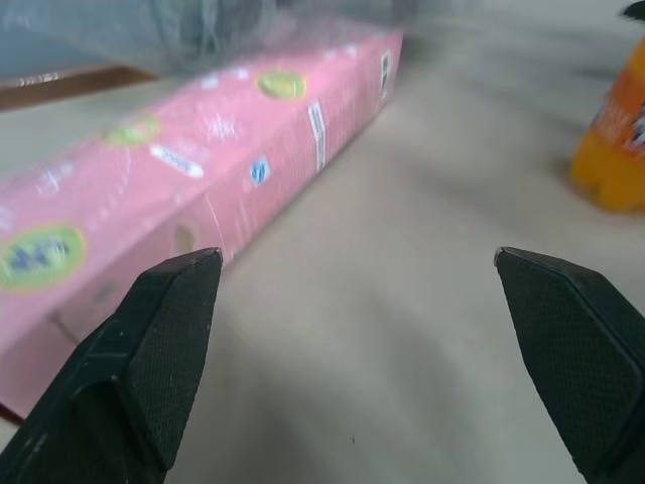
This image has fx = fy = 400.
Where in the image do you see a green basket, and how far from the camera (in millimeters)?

No green basket in view, so I can't say.

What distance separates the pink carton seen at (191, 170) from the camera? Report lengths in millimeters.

~138 mm

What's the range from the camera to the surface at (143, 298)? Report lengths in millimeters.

~69 mm

